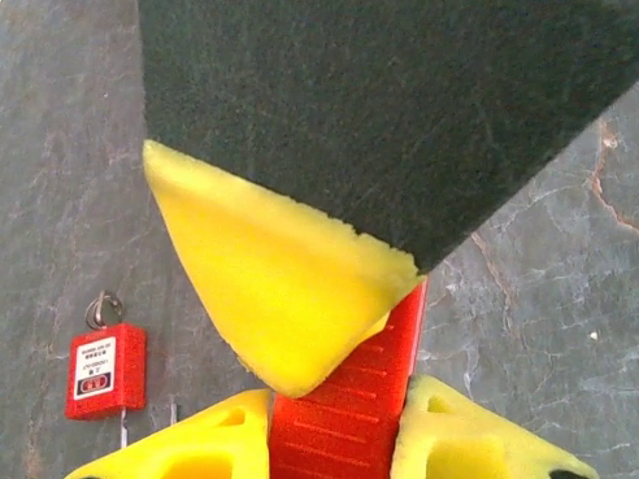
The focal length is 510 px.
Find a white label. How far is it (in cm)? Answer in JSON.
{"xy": [95, 374], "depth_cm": 27.8}
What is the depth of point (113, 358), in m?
0.277
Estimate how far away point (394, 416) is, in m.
0.077
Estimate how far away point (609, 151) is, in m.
0.246
